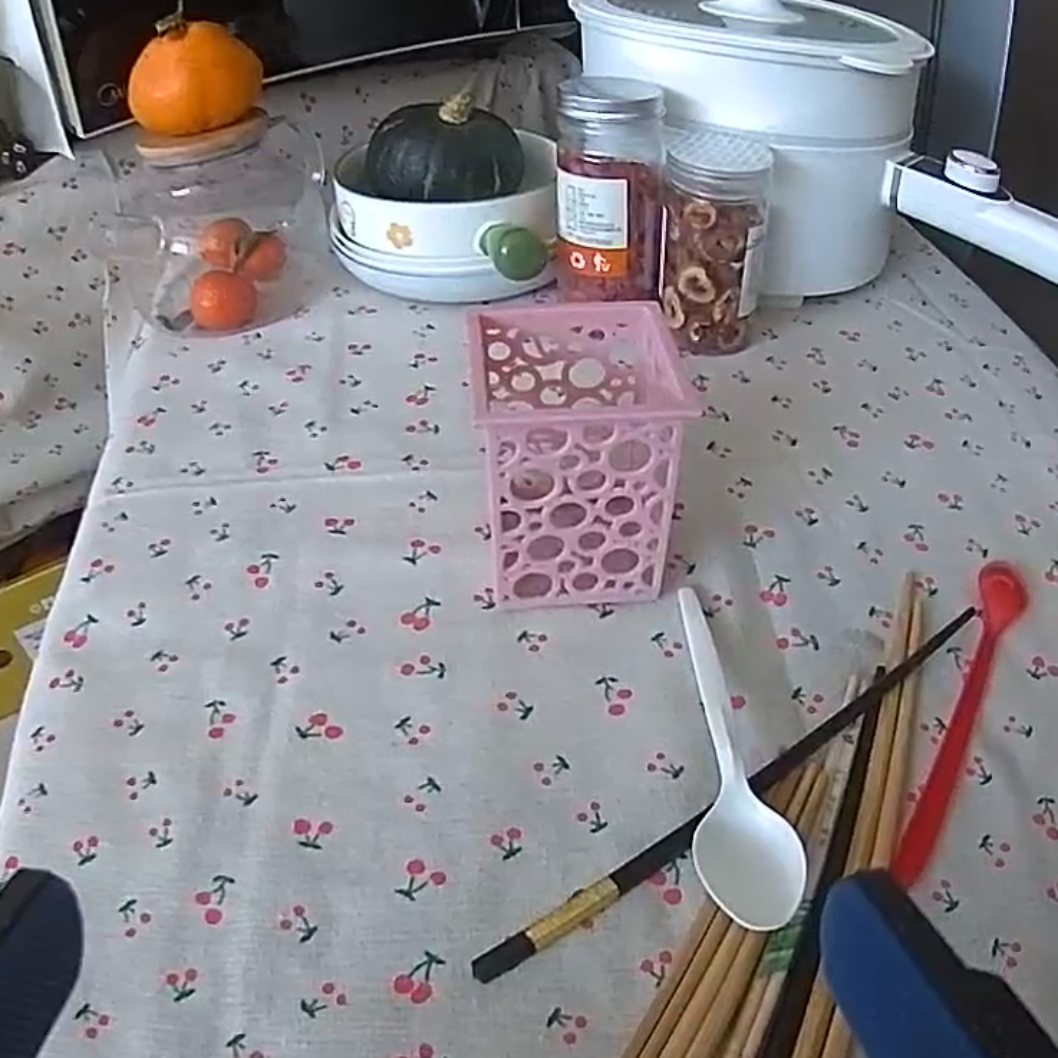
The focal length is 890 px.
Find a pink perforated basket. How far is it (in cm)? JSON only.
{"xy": [610, 428], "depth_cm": 29.0}
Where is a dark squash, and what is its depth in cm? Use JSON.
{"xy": [451, 150], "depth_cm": 47.2}
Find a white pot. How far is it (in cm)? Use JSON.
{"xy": [817, 79], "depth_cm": 37.7}
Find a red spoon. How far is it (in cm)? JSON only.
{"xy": [1001, 584], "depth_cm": 33.9}
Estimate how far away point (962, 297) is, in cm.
51.5
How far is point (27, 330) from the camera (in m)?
0.600
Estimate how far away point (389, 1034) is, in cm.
24.5
